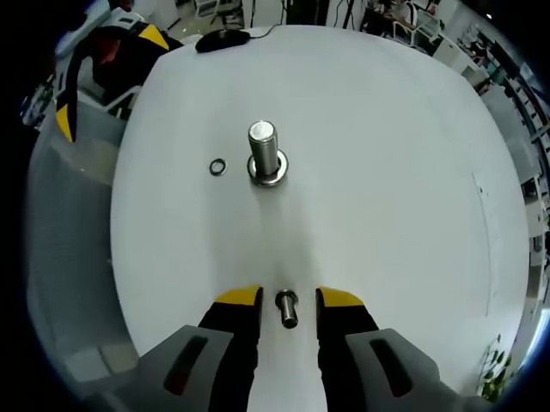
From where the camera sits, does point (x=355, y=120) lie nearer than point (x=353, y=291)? No
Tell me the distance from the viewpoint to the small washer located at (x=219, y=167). The depth is 175 mm.
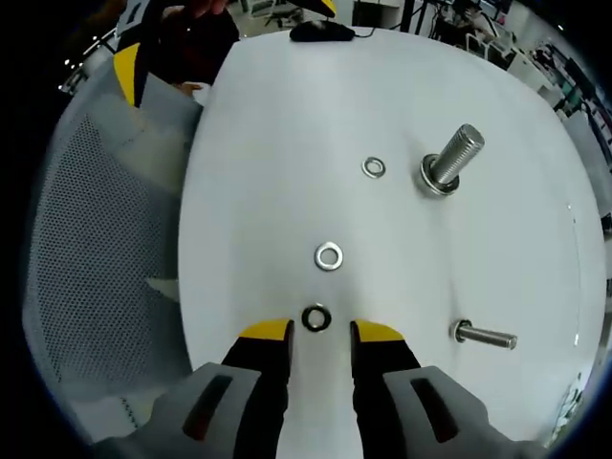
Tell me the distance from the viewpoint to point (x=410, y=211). The depth is 140 mm.
